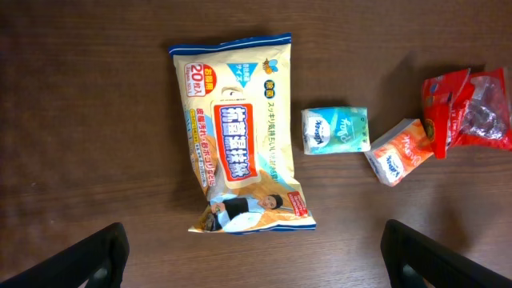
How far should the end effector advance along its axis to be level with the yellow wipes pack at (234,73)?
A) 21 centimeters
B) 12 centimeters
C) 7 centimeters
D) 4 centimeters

A) 21 centimeters

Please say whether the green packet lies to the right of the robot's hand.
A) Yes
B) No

A) Yes

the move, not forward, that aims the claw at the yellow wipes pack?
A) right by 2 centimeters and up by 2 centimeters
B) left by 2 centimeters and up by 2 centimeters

B) left by 2 centimeters and up by 2 centimeters

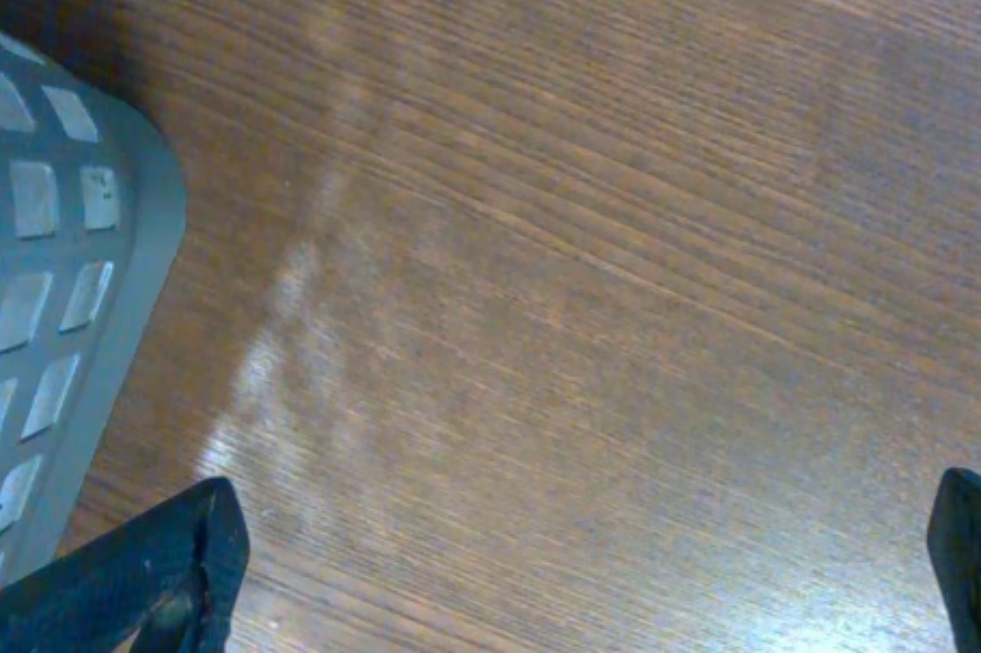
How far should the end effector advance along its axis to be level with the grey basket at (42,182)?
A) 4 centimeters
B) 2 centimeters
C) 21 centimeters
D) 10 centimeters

D) 10 centimeters

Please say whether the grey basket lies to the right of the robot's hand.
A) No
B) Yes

A) No

